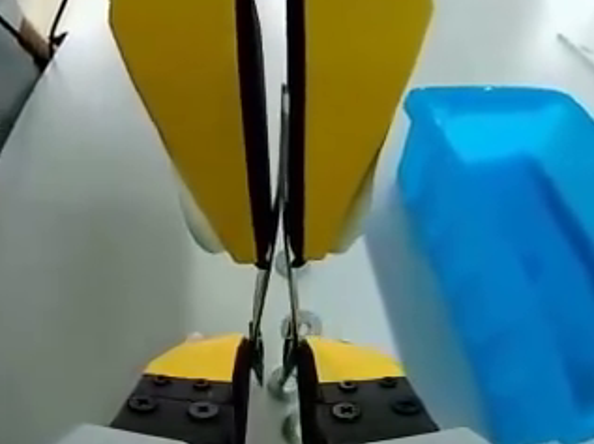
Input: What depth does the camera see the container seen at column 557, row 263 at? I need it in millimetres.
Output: I'd estimate 179 millimetres.
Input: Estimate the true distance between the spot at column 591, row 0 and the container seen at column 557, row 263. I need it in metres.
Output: The distance is about 0.771 metres.
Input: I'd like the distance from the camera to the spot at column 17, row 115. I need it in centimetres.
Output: That's 24.3 centimetres.
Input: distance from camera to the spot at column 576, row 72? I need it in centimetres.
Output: Depth: 32.6 centimetres.
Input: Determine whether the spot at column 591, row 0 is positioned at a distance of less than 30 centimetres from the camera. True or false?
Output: false
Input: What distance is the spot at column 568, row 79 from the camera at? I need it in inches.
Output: Approximately 12.3 inches.
